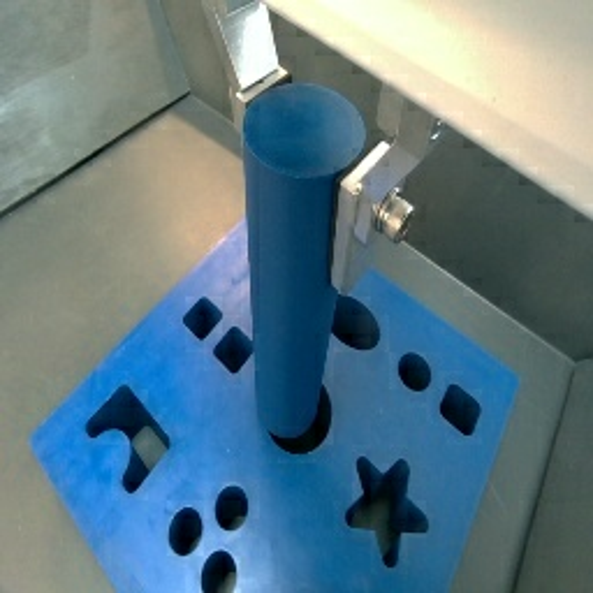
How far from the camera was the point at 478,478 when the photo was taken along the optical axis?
0.212 metres

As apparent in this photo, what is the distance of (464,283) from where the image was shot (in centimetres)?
34.6

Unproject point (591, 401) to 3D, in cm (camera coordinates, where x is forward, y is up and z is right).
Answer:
(26.7, -5.9, 22.5)

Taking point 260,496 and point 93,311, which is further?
point 93,311

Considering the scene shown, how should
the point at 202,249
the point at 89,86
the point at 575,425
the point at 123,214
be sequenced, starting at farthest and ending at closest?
the point at 89,86 > the point at 123,214 > the point at 202,249 > the point at 575,425

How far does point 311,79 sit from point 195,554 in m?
0.342

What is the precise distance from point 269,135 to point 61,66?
17.29 inches

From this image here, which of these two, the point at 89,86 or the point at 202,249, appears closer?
the point at 202,249

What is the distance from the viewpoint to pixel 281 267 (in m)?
0.131

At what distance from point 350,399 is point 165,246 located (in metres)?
0.231

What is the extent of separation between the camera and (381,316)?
267 millimetres

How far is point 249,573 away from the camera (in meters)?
0.188

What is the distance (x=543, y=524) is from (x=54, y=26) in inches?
23.48

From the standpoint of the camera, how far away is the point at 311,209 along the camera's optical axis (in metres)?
0.115

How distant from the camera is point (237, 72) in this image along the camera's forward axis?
0.127 meters

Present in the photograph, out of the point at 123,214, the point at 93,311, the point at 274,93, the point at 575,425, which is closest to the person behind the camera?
the point at 274,93

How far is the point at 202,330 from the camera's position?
29.1cm

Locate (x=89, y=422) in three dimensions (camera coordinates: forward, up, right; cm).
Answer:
(22.9, -6.0, -12.8)

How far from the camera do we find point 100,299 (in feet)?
1.105

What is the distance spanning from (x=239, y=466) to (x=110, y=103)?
1.313 feet

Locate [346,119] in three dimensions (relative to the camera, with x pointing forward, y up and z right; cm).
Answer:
(12.0, 4.4, 1.9)

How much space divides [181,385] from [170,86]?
14.70 inches

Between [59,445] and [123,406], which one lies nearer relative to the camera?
[59,445]
